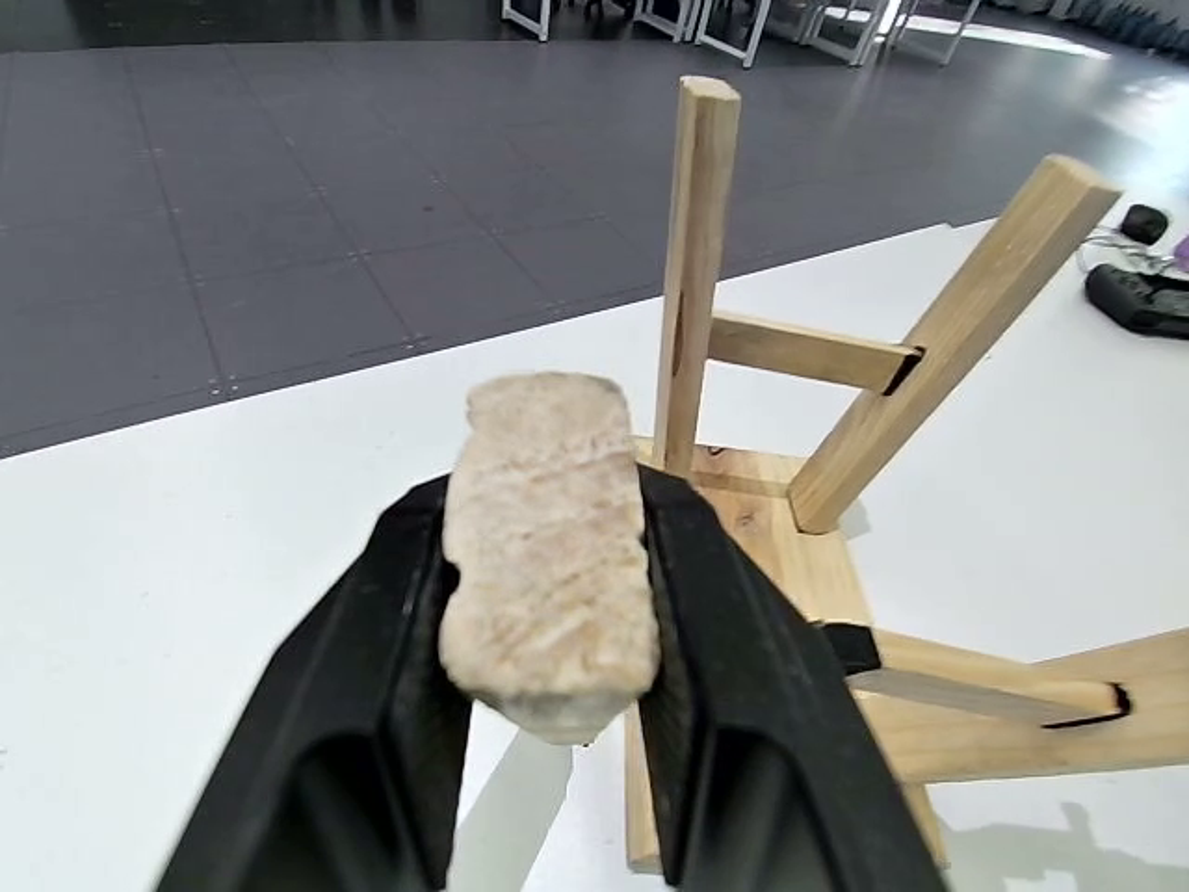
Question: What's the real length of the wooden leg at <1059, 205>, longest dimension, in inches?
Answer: 8.4 inches

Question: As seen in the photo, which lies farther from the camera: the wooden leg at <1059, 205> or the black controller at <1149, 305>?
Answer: the black controller

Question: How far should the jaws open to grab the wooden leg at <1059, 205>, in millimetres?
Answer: 31 millimetres

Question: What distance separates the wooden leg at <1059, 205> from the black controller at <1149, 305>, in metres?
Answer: 0.655 metres

